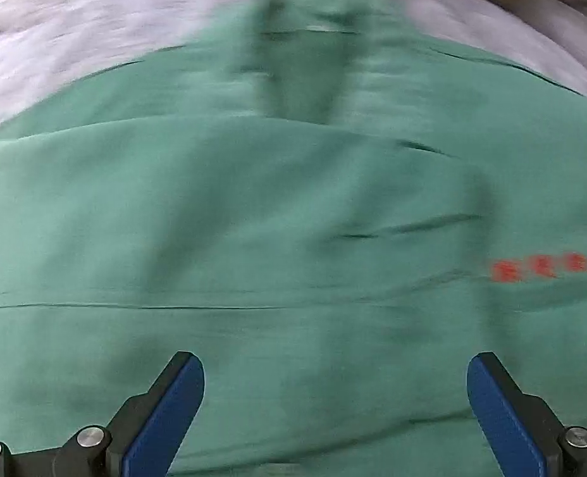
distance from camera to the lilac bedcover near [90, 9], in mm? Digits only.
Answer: 304
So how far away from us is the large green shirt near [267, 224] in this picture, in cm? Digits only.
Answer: 17.9
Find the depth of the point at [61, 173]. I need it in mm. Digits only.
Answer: 191
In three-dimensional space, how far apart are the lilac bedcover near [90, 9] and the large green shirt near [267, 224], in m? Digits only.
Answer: 0.319
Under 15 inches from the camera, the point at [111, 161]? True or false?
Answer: True.
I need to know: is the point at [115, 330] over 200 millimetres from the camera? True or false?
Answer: False.
